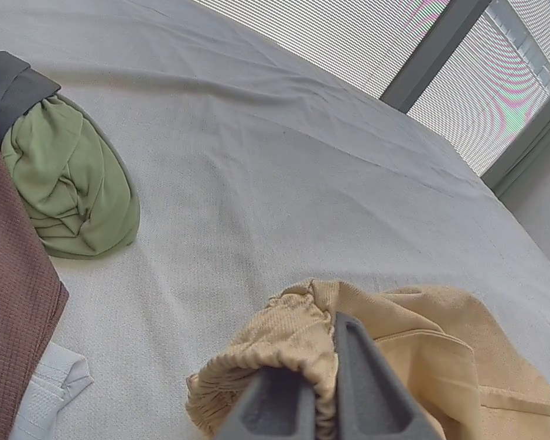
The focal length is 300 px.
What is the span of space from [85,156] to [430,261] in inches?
17.91

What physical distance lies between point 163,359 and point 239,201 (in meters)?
0.177

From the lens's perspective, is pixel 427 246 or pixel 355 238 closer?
pixel 355 238

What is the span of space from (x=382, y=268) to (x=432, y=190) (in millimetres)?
422

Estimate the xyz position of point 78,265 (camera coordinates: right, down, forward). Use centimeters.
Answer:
(-13.8, 3.6, 20.0)

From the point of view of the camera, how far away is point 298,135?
509 mm

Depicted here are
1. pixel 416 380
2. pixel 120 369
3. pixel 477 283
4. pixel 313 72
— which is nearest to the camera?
pixel 416 380

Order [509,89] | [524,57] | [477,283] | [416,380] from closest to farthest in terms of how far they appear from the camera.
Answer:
[416,380], [477,283], [524,57], [509,89]

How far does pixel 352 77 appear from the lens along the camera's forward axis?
1279 mm

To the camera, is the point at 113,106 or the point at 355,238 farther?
the point at 355,238

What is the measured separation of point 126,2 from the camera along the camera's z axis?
54.4 cm

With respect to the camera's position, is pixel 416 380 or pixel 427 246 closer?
pixel 416 380

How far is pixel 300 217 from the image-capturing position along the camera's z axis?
35.8 centimetres

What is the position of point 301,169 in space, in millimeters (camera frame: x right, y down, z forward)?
(38, -73, 436)

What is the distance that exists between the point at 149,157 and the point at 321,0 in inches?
42.80

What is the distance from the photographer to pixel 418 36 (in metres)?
1.159

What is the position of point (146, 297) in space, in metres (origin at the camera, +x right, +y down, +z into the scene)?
(-0.091, 0.056, 0.213)

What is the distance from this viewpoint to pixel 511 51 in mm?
1137

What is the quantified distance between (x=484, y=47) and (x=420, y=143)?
29.36 inches

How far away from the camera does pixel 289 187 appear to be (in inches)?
15.28

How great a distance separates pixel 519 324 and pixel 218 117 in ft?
1.963

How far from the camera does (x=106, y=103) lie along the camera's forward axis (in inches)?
12.26

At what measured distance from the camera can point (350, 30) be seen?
110.1 centimetres
